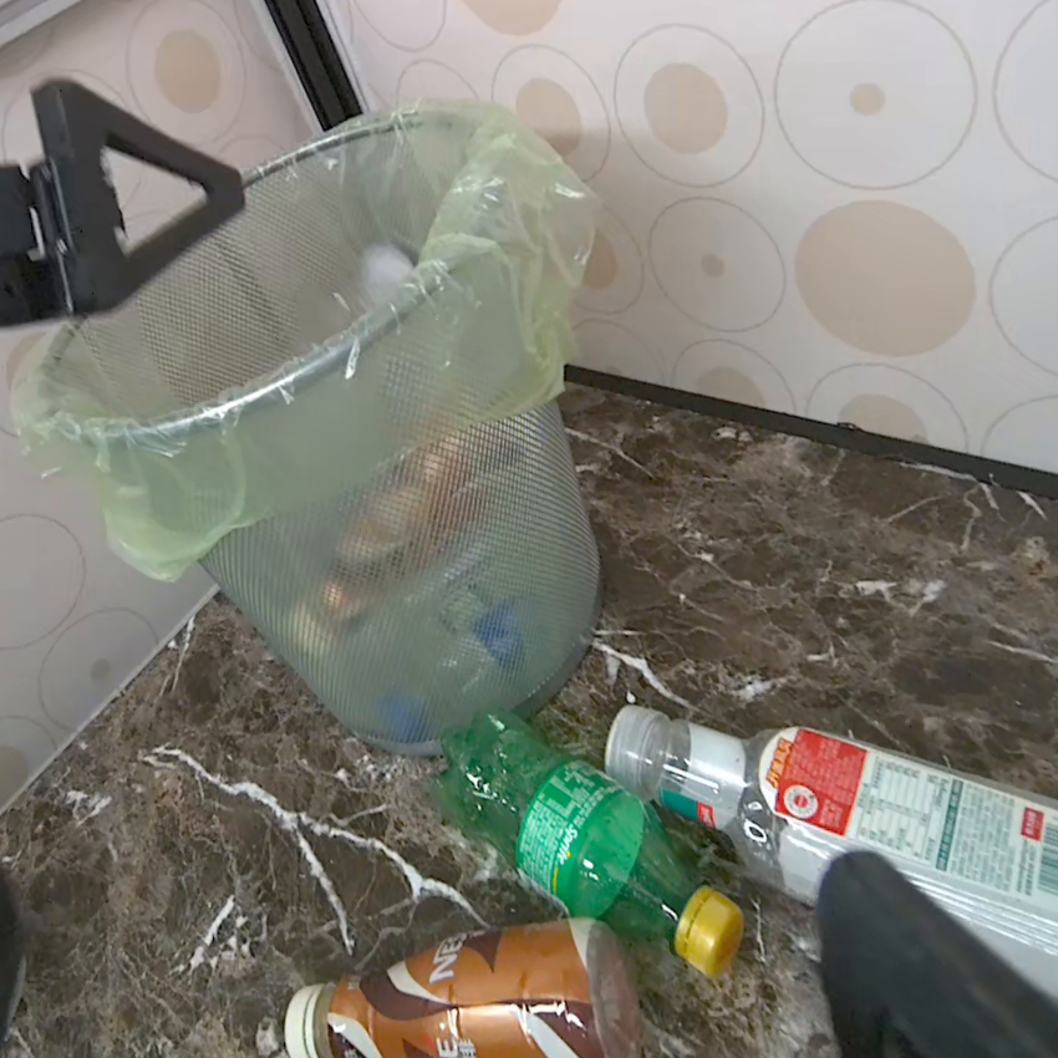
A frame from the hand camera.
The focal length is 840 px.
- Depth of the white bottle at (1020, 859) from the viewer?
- Estimated at 31.2 centimeters.
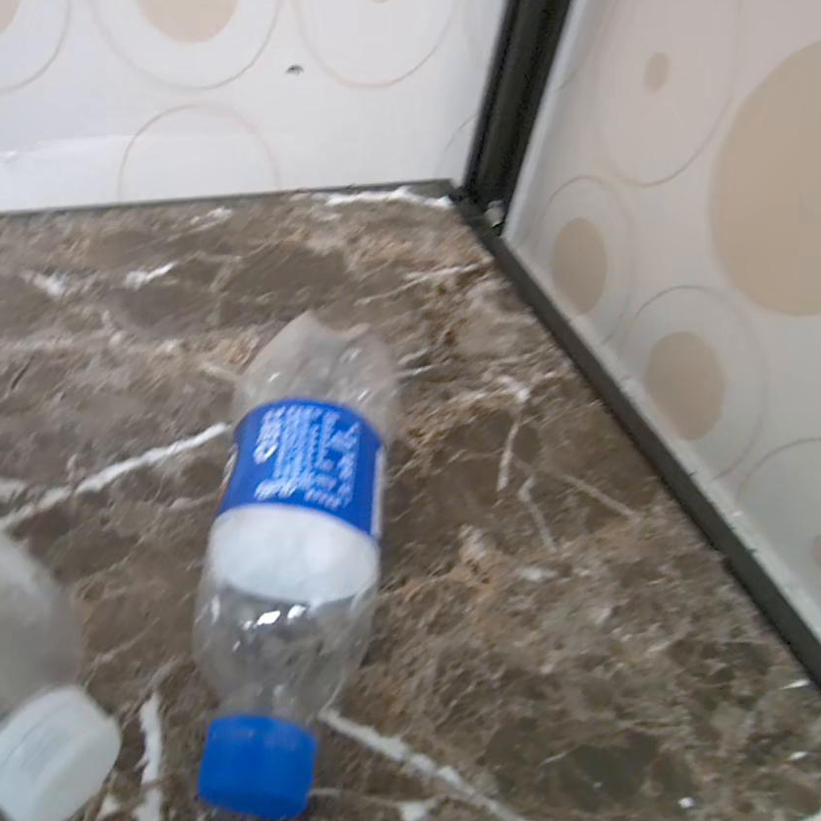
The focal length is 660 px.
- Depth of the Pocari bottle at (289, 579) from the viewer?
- Estimated at 19.4 centimeters.
